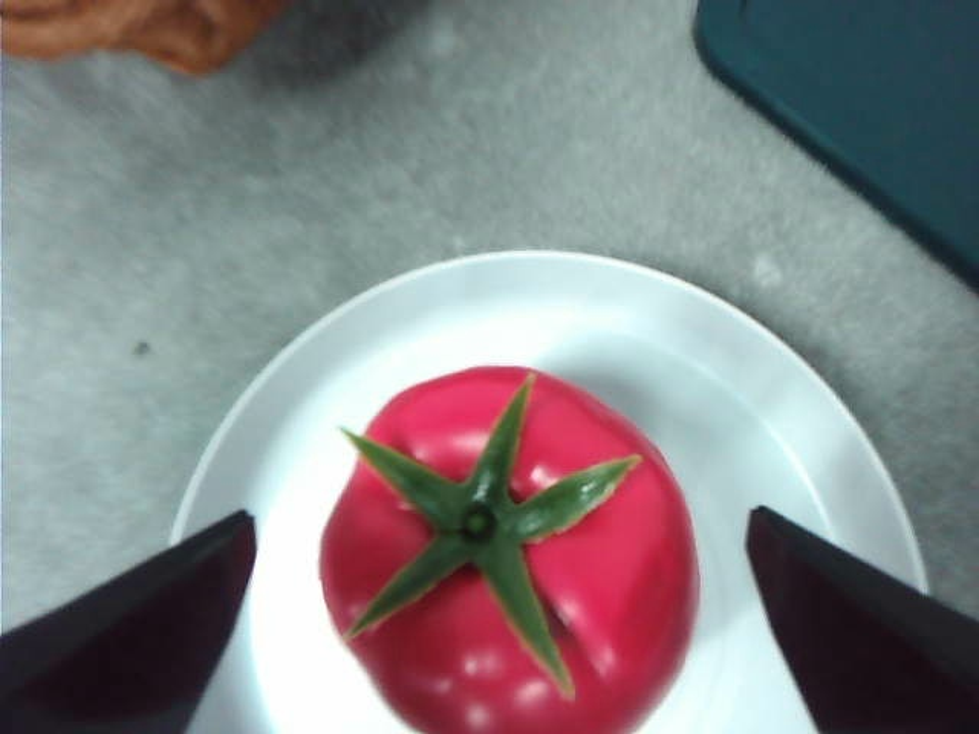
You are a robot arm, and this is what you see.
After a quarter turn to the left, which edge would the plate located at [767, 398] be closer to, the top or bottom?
top
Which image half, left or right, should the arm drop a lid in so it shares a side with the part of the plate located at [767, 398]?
right
